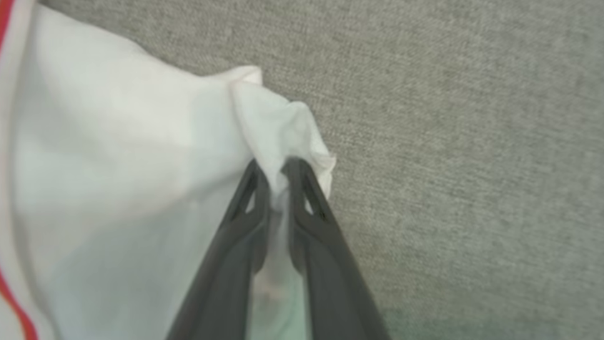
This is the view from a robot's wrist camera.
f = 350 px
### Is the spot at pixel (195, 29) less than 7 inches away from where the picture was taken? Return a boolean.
True

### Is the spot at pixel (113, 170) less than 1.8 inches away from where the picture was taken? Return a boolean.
False

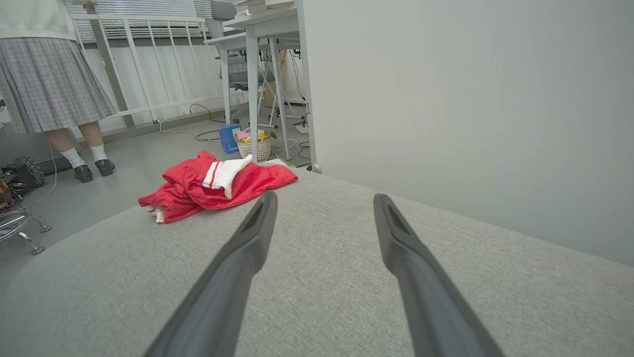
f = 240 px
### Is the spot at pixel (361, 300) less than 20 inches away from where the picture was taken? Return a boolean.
True

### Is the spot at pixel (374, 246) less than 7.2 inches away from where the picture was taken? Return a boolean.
False

